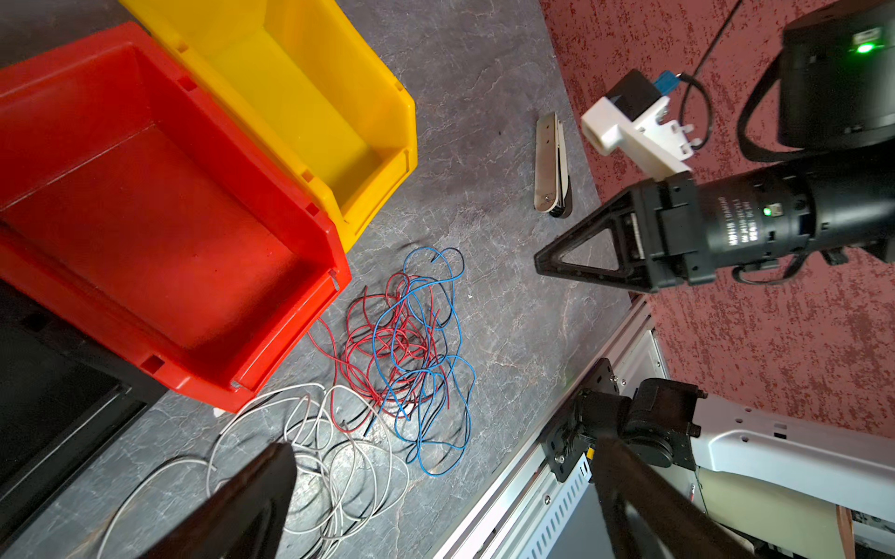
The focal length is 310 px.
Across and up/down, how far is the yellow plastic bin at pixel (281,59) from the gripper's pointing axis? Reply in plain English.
You'd move 147 mm to the left and 124 mm up.

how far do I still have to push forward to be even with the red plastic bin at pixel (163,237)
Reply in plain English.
145 mm ahead.

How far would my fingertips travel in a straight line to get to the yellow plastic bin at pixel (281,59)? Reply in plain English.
335 mm in a straight line.

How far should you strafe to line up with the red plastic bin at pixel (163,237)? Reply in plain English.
My estimate is 195 mm to the left.

